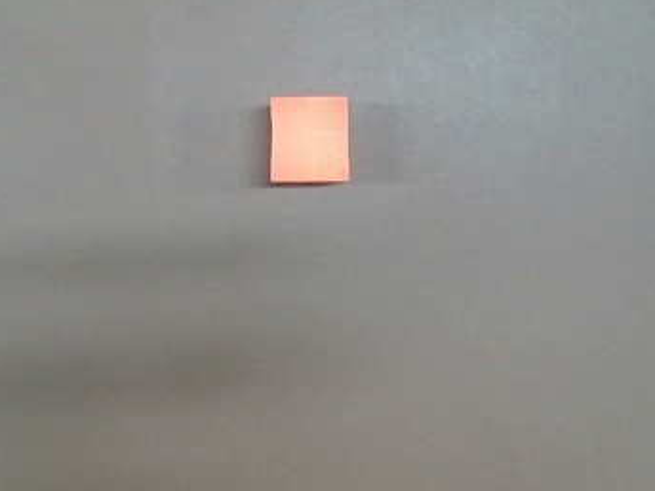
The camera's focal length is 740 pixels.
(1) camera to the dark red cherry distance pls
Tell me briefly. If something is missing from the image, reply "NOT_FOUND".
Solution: NOT_FOUND
